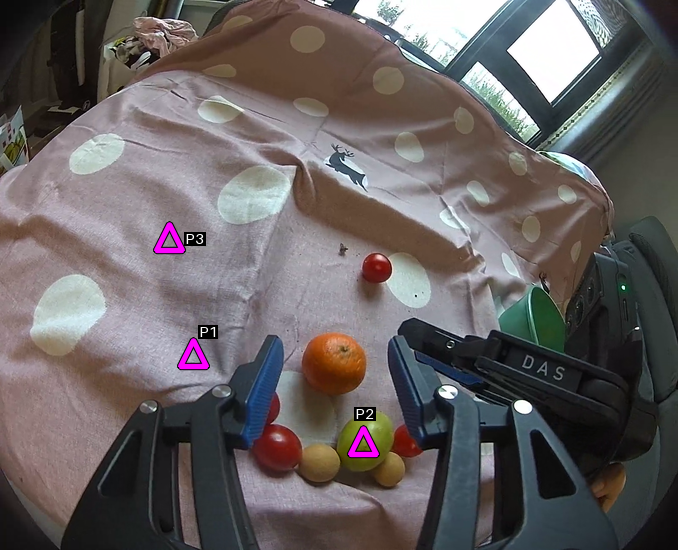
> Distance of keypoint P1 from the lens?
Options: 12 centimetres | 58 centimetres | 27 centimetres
12 centimetres
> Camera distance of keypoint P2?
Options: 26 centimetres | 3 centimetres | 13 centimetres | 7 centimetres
13 centimetres
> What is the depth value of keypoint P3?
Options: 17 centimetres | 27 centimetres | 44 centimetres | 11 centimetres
17 centimetres
